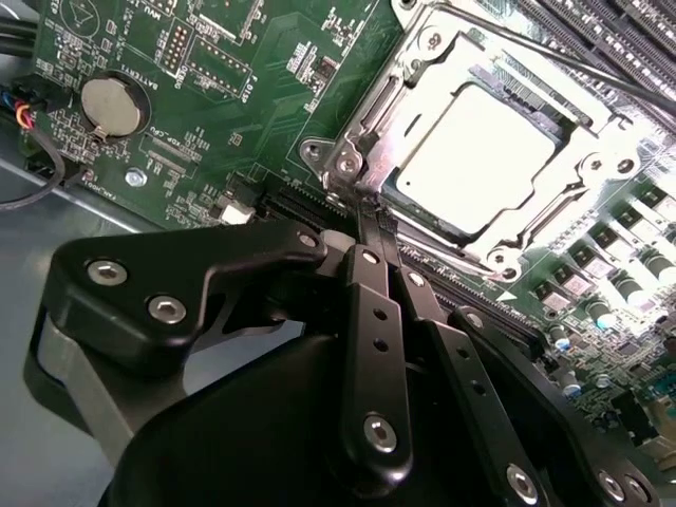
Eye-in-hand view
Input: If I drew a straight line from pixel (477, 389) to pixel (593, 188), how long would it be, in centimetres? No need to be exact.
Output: around 10 cm
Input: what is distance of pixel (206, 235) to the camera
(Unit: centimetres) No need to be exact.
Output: around 9 cm
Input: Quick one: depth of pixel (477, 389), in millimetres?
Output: around 85 mm
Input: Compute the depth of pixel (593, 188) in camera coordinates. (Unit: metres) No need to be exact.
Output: around 0.15 m
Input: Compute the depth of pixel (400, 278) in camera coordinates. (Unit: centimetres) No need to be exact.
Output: around 12 cm
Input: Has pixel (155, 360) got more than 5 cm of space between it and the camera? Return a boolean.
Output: true
